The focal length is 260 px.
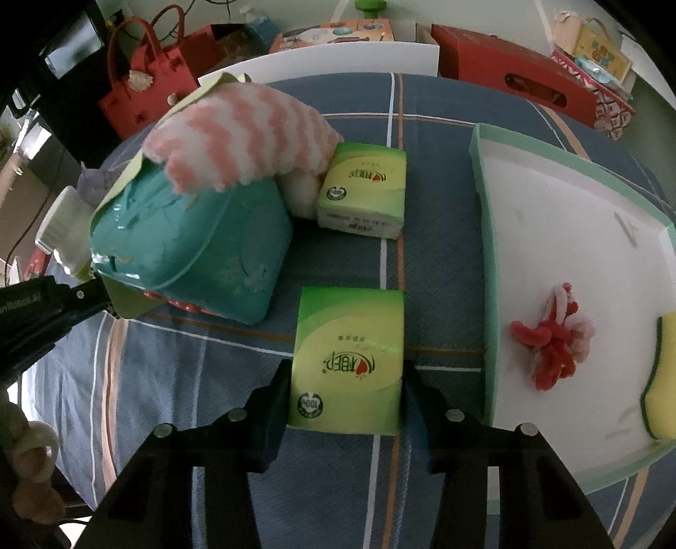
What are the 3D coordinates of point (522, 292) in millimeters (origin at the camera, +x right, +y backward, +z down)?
(103, -123, -3)

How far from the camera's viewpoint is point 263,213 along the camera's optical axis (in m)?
0.11

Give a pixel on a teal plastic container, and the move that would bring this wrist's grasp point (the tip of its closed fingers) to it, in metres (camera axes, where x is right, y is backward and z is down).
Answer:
[190,254], offset (-0.048, 0.059, -0.050)

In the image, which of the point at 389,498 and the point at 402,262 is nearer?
the point at 389,498

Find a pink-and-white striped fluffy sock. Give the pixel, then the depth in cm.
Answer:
(241, 135), 6.5 cm

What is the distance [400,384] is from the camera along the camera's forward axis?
10.1 cm

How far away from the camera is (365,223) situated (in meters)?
0.14

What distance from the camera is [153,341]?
0.470ft

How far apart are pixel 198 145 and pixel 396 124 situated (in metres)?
0.20

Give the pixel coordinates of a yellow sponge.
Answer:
(661, 380)

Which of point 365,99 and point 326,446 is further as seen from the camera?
point 365,99

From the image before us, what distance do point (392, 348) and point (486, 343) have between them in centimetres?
5.2

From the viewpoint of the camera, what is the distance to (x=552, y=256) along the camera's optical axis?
0.418 ft

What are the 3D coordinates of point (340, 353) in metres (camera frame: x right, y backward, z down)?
(-0.001, -0.104, 0.023)

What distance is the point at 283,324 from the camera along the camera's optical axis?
0.14 m

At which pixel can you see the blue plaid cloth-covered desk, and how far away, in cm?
(211, 380), 13.0 cm

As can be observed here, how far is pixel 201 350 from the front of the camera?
0.14m

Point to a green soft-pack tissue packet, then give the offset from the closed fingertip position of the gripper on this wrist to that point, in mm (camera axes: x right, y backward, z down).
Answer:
(349, 359), offset (2, 26, -11)

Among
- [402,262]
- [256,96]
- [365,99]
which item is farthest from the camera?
[365,99]

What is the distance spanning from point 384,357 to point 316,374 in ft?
0.09

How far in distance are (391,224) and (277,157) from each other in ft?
0.23

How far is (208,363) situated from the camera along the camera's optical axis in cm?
13.3
